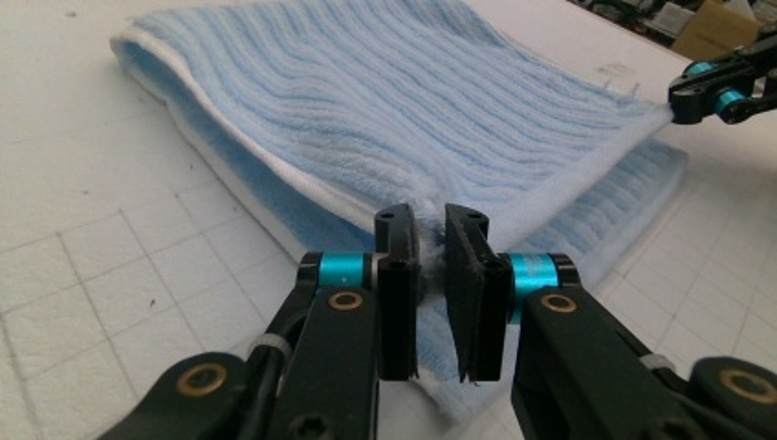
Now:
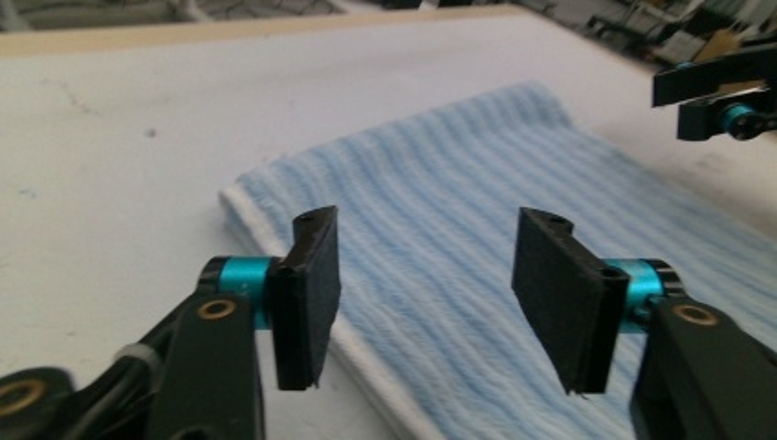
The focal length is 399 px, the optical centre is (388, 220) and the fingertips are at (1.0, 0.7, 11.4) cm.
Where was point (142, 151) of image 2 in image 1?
[62, 25]
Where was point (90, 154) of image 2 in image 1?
[14, 23]
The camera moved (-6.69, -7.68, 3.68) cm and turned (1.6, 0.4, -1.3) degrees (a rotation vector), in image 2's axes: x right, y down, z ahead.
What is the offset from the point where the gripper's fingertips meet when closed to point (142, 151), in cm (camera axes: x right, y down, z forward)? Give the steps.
Same point in image 1: (62, 25)
Lens distortion: small
With the camera's turn undone = (62, 25) rotated by (-1.6, -0.4, 1.3) degrees = (66, 30)
Shift in y = 30 - 151 = -121 px
Pixels from centre = 30 - 220 = -190 px
Depth = (focal length × move down - pixels from centre × move ahead) / shift = (399 × (-7.68) - (-190) × 3.68) / (-121) = (-3064.32 - (-699.2)) / (-121) = -2365.12 / (-121) = 19.5 cm
Right of the camera ≈ -12.2 cm
Down from the camera ≈ -3.4 cm
From the fingertips = (right, down, depth) - fingertips = (-12.2, -3.4, 19.5) - (1.0, 0.7, 11.4) = (-13.2, -4.1, 8.1) cm
Between the fingers? no
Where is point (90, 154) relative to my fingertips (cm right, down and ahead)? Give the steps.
Same point in image 1: (14, 23)
Lens distortion: small
With the camera's turn undone = (14, 23) rotated by (-1.6, -0.4, 1.3) degrees = (18, 27)
Shift in y = 27 - 154 = -127 px
Pixels from centre = 27 - 220 = -193 px
Depth = (focal length × move down - pixels from centre × move ahead) / shift = (399 × (-7.68) - (-193) × 3.68) / (-127) = (-3064.32 - (-710.24)) / (-127) = -2354.08 / (-127) = 18.5 cm
Right of the camera ≈ -14.0 cm
Down from the camera ≈ -3.1 cm
From the fingertips = (right, down, depth) - fingertips = (-14.0, -3.1, 18.5) - (1.0, 0.7, 11.4) = (-15.0, -3.8, 7.1) cm
Between the fingers? no
